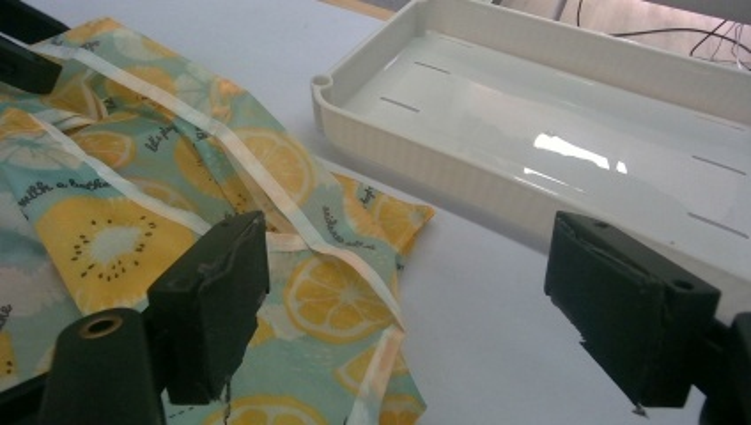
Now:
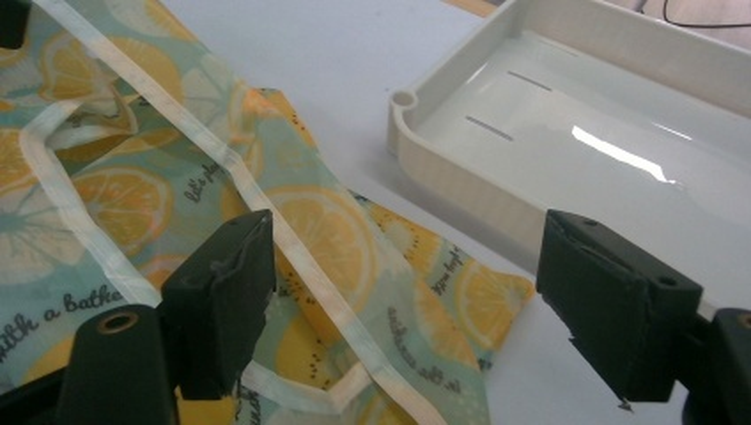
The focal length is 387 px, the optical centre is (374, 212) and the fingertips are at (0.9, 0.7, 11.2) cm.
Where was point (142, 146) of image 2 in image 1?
[110, 120]
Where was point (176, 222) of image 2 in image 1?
[139, 160]
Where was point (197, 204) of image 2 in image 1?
[155, 153]
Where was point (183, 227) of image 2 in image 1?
[145, 164]
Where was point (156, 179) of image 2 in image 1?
[121, 135]
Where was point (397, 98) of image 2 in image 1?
[316, 80]
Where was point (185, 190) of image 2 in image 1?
[145, 142]
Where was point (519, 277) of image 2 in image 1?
[422, 205]
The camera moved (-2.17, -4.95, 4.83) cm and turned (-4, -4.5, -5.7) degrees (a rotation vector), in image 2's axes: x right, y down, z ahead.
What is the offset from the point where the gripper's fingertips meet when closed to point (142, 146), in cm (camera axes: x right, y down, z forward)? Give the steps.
Same point in image 1: (110, 120)
Lens distortion: small
Corrected for the turn = (110, 120) rotated by (4, 4.5, 5.7) degrees = (159, 72)
Disparity in y = 72 - 146 = -74 px
Pixels from centre = 72 - 212 = -140 px
Depth = (focal length * move down - pixels from centre * move ahead) / disparity = (387 * (-4.95) - (-140) * 4.83) / (-74) = (-1915.65 - (-676.2)) / (-74) = -1239.45 / (-74) = 16.7 cm
Right of the camera = (x - centre x) * depth / focal length = (142 - 374) * 16.7 / 387 = -10.0 cm
Down from the camera = (y - centre y) * depth / focal length = (146 - 212) * 16.7 / 387 = -2.8 cm
From the fingertips = (right, down, depth) - fingertips = (-10.0, -2.8, 16.7) - (0.9, 0.7, 11.2) = (-10.9, -3.5, 5.5) cm
If I closed now, would that point be between the fingertips? no
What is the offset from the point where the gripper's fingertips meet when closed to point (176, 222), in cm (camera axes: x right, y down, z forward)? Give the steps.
Same point in image 1: (139, 160)
Lens distortion: small
Corrected for the turn = (139, 160) rotated by (4, 4.5, 5.7) degrees = (183, 114)
Disparity in y = 114 - 222 = -108 px
Pixels from centre = 114 - 212 = -98 px
Depth = (focal length * move down - pixels from centre * move ahead) / disparity = (387 * (-4.95) - (-98) * 4.83) / (-108) = (-1915.65 - (-473.34)) / (-108) = -1442.31 / (-108) = 13.4 cm
Right of the camera = (x - centre x) * depth / focal length = (176 - 374) * 13.4 / 387 = -6.9 cm
Down from the camera = (y - centre y) * depth / focal length = (222 - 212) * 13.4 / 387 = 0.3 cm
From the fingertips = (right, down, depth) - fingertips = (-6.9, 0.3, 13.4) - (0.9, 0.7, 11.2) = (-7.8, -0.4, 2.2) cm
If I closed now, would that point be between the fingertips? no
